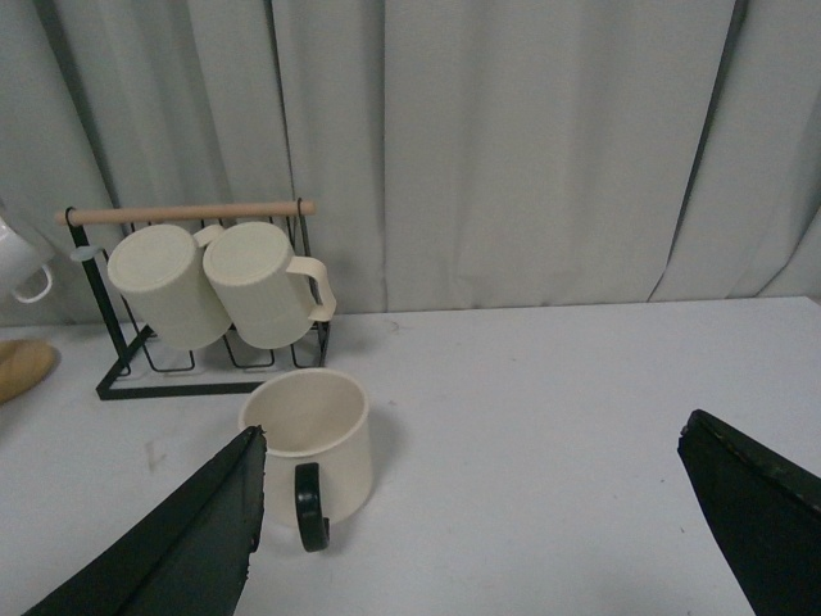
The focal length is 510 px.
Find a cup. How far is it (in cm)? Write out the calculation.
Pixel: (312, 410)
Opposite edges: (290, 372), (338, 520)
Span in the image = √((338 − 290)² + (520 − 372)²) = 156 px
Real span ≈ 11.7 cm
Distance = focal length × real span / span in the image = 510 × 11.7 / 156 = 38.2 cm
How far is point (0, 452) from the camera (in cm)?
45.4
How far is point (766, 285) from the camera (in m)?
0.651
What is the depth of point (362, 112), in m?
0.490
